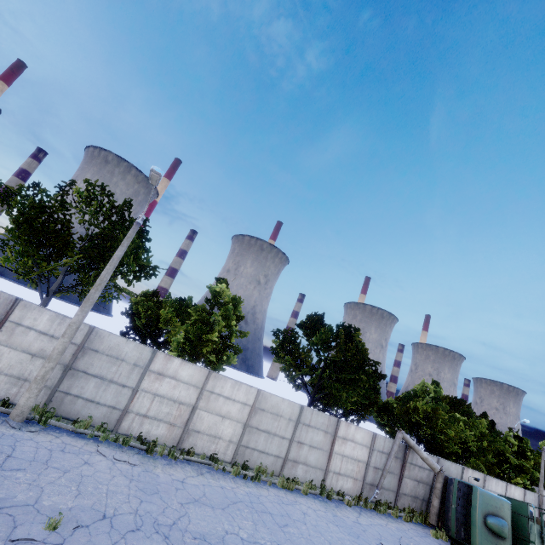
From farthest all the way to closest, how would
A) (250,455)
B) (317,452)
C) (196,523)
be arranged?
(317,452)
(250,455)
(196,523)

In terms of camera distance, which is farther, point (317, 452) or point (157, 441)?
point (317, 452)

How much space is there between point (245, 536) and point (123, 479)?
4384 mm

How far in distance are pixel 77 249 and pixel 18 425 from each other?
9.47 meters

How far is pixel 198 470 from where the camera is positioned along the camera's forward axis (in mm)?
11695

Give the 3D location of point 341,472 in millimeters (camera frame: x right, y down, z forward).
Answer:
(4045, 11782, 16078)

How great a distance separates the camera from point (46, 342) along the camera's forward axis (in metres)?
11.4

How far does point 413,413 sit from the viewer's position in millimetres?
22688

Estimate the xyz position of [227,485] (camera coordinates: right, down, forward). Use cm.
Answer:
(-187, 894, 1142)

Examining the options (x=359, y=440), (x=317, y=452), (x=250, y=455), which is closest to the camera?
(x=250, y=455)

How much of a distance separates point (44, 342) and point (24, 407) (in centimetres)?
258

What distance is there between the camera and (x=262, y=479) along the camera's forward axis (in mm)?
13312

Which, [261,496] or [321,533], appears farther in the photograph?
[261,496]

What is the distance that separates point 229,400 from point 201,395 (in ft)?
4.95

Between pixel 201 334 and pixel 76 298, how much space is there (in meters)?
73.9

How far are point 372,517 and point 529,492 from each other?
19.6 meters

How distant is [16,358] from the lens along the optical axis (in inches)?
430

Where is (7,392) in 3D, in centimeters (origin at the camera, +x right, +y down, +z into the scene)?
(-1041, 470, 1070)

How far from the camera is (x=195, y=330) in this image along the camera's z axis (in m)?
14.3

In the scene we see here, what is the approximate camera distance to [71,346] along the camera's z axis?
11.7 m

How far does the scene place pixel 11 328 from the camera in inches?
433

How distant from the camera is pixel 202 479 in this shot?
11109 millimetres

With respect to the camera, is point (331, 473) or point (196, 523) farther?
point (331, 473)
